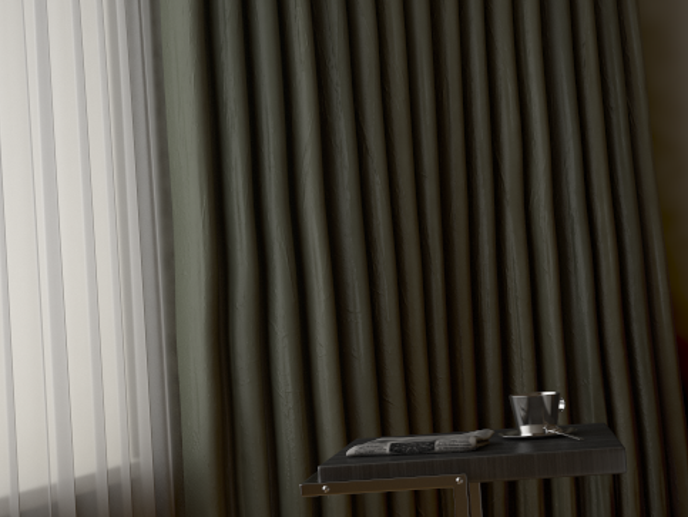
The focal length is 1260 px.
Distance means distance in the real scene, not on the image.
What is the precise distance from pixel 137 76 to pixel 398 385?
3.30 feet

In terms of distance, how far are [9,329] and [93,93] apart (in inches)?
26.1

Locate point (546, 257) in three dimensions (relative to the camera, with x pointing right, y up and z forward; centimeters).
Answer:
(58, 0, 355)

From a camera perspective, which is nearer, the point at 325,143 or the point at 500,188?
the point at 325,143

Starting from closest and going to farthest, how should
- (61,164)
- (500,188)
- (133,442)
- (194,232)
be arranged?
(61,164) → (133,442) → (194,232) → (500,188)

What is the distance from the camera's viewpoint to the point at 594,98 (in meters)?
3.65

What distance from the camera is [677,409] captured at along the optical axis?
365 cm

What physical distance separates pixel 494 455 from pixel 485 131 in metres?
1.56

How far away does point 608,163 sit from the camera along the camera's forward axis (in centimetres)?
370

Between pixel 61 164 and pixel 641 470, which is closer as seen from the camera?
pixel 61 164

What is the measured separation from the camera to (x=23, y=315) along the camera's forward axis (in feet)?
7.99

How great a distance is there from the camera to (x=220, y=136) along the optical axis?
3110 millimetres

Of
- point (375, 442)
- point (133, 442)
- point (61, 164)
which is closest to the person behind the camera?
point (375, 442)

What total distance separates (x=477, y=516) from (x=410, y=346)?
0.78m

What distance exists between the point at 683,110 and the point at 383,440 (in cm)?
207

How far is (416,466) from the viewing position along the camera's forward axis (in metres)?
2.11

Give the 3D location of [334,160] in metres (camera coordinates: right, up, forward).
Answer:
(-0.02, 0.25, 3.22)

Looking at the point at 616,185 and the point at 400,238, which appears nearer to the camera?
the point at 400,238

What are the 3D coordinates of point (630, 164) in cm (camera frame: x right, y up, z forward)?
(85, 28, 368)

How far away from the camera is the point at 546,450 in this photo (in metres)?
2.09

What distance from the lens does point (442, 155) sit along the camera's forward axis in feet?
11.3

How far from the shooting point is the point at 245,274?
307 centimetres

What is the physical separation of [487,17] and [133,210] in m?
1.26
